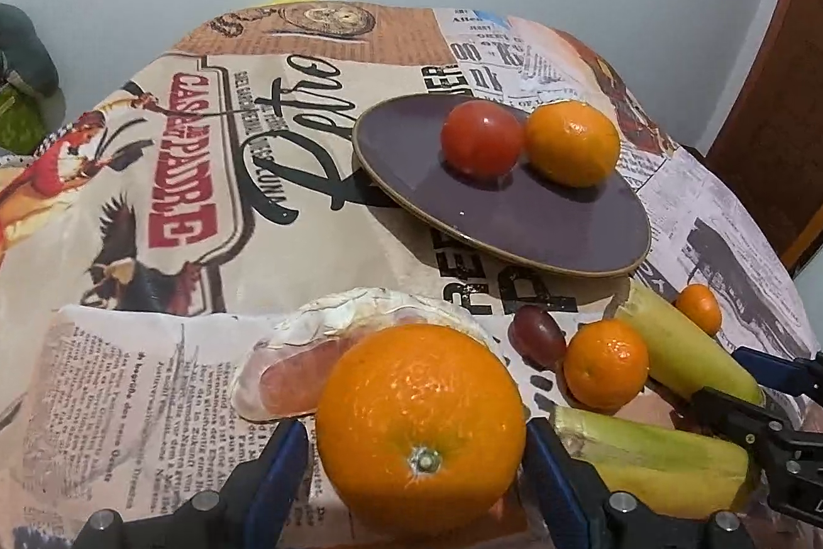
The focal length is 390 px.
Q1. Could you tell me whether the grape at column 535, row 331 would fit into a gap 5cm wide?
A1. yes

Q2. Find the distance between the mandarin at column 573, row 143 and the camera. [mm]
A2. Its depth is about 207mm.

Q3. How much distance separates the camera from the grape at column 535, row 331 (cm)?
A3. It's roughly 16cm from the lens.

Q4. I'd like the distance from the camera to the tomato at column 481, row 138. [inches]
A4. Around 8in.

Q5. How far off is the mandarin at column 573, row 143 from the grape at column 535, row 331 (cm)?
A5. Straight line: 13cm.

